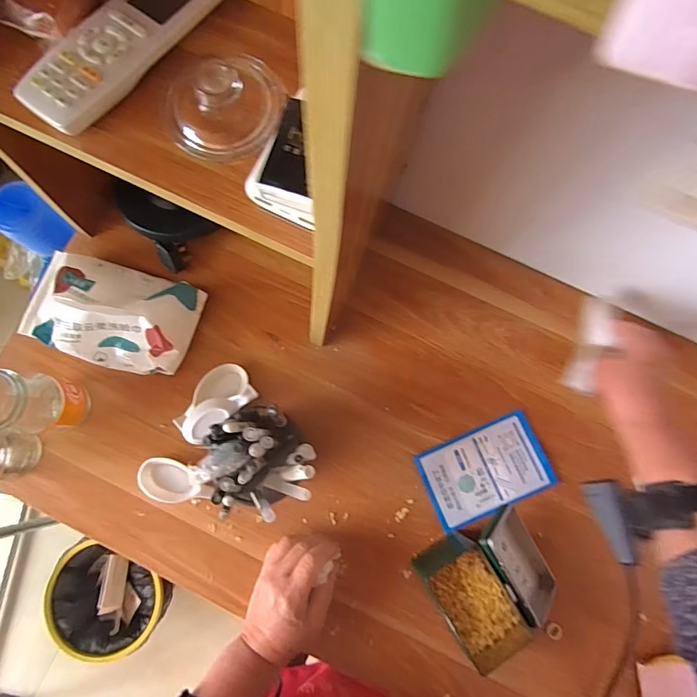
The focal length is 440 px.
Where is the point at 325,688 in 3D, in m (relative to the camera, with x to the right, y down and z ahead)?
(-0.033, 0.463, 0.602)

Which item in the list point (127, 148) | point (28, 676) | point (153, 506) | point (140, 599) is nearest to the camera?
point (127, 148)

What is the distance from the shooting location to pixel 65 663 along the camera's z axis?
1.088 metres

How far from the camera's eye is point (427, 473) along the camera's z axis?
49.6cm

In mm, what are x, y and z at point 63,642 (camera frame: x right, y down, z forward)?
(-572, 590, 850)

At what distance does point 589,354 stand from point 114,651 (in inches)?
39.96

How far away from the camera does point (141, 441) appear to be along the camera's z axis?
483mm

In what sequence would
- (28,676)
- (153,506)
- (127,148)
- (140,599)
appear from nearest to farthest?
(127,148) → (153,506) → (140,599) → (28,676)

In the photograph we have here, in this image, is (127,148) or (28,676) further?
(28,676)

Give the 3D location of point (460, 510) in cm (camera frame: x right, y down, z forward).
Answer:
(12.4, 18.0, 49.7)

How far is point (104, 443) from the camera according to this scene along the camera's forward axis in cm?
48.1

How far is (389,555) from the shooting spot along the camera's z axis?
0.482 meters

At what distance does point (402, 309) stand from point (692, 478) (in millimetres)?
304

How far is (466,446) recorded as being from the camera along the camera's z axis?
1.667 feet

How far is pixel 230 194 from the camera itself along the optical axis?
295 mm

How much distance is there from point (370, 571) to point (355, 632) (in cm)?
6.2

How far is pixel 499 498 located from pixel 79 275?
0.531 m

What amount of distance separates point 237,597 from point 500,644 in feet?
0.883

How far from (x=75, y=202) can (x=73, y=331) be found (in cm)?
15.0

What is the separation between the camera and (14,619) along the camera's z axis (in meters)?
1.095

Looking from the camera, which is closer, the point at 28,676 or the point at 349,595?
the point at 349,595

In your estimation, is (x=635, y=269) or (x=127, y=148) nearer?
(x=127, y=148)

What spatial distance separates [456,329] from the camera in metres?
0.533
